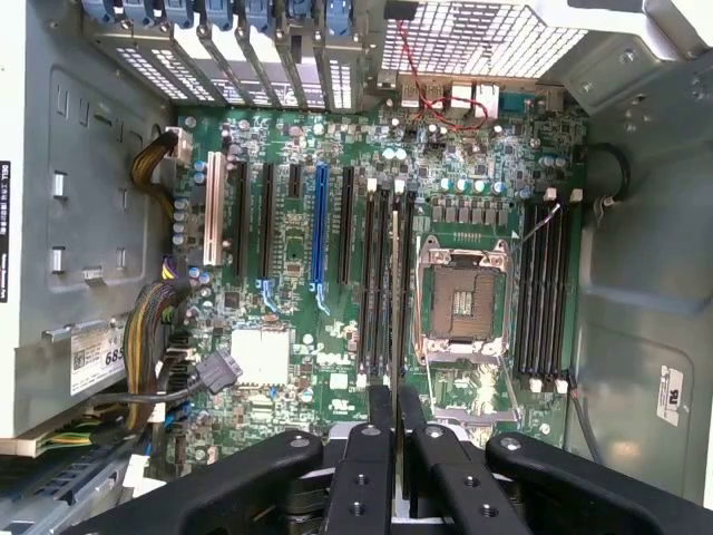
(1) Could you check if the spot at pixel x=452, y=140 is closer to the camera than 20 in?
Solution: Yes
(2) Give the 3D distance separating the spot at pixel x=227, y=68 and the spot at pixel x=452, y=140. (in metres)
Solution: 0.172 m
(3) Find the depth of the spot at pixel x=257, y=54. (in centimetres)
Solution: 24.8 cm
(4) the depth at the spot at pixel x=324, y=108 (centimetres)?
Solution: 33.1 cm
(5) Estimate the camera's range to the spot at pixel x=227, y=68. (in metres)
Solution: 0.267 m
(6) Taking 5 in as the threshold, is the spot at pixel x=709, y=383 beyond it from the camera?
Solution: Yes
